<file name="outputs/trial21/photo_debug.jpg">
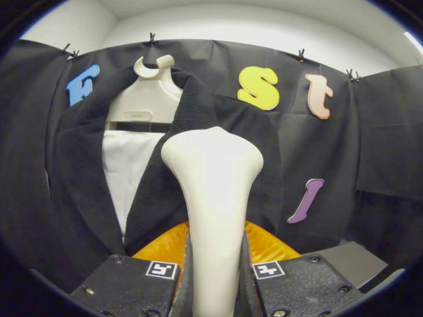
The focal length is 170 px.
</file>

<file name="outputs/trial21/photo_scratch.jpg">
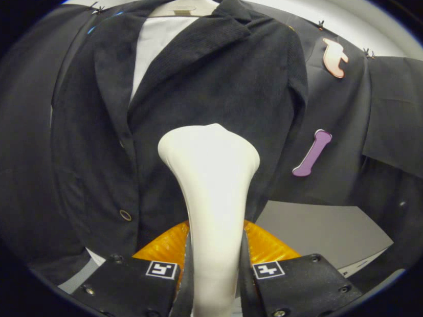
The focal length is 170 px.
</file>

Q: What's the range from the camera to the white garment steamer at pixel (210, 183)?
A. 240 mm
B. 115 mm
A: B. 115 mm
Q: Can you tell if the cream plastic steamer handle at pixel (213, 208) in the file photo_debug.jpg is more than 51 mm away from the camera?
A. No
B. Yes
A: B. Yes
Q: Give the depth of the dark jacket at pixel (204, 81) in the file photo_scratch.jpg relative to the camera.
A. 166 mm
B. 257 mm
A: A. 166 mm
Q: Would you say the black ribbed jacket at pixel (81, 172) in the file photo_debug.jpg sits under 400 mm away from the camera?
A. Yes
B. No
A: A. Yes
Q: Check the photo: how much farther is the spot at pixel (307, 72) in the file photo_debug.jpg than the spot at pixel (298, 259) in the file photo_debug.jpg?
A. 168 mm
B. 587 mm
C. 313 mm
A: B. 587 mm
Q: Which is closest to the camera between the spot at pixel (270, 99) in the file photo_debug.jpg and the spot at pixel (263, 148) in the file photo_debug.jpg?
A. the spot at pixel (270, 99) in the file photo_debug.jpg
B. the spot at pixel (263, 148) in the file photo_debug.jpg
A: B. the spot at pixel (263, 148) in the file photo_debug.jpg
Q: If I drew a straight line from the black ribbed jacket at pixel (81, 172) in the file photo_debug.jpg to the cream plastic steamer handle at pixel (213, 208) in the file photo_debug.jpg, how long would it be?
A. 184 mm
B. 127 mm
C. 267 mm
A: A. 184 mm
